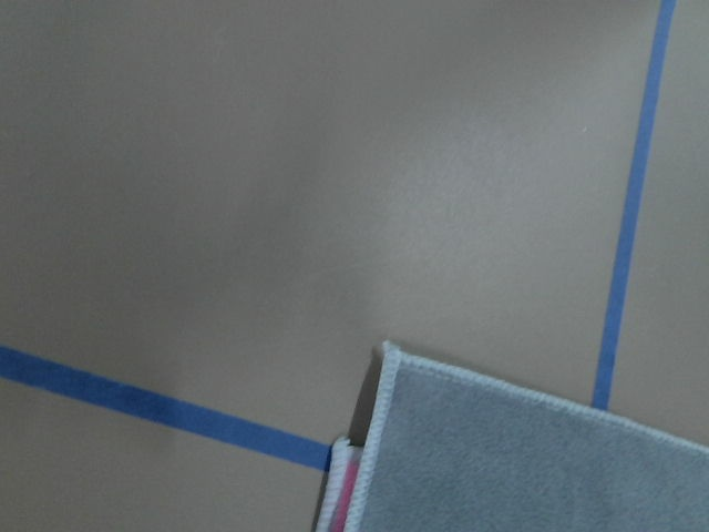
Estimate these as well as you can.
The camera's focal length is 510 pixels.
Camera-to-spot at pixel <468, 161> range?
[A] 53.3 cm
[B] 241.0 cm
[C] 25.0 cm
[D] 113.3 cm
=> [C]
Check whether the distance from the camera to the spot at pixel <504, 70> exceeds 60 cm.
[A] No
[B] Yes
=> [A]
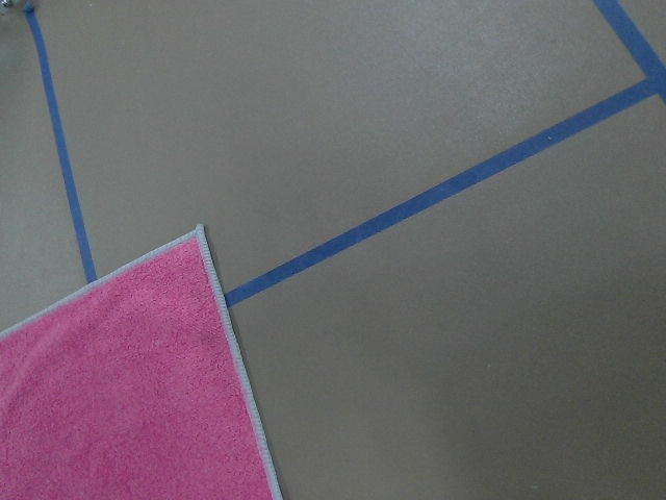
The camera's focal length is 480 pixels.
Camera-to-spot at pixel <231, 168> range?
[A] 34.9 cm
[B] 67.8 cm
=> [A]
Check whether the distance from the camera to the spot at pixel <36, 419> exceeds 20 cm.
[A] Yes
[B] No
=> [A]
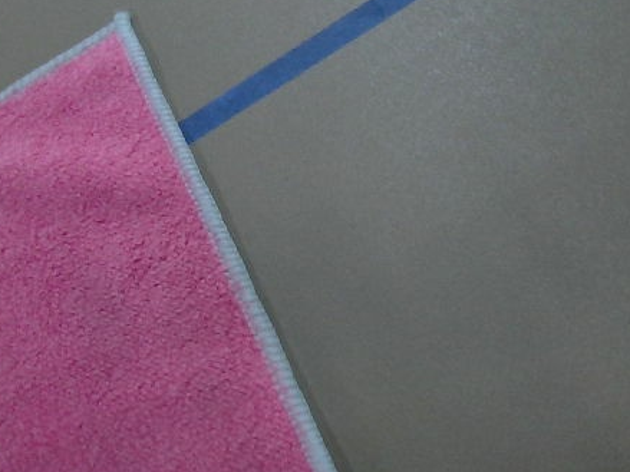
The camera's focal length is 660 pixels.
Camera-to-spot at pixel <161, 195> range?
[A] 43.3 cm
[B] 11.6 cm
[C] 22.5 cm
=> [C]
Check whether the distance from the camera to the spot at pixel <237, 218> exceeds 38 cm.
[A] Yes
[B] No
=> [B]
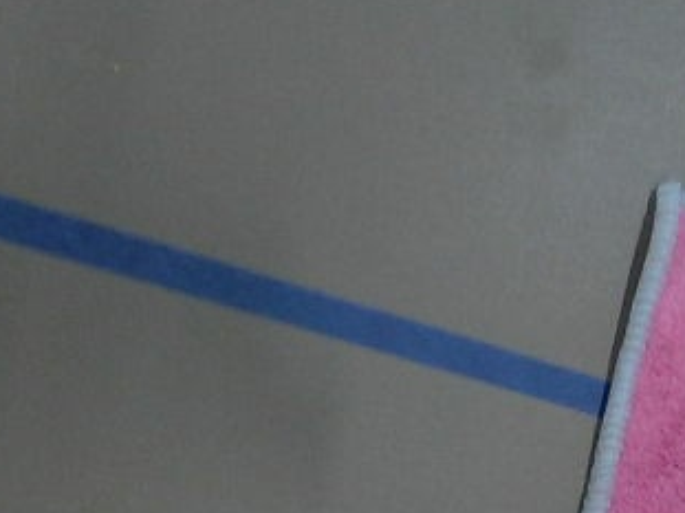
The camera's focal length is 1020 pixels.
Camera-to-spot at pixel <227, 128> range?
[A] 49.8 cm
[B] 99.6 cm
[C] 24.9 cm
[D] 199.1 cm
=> [C]
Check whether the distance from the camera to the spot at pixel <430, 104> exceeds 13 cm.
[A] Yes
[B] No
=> [A]
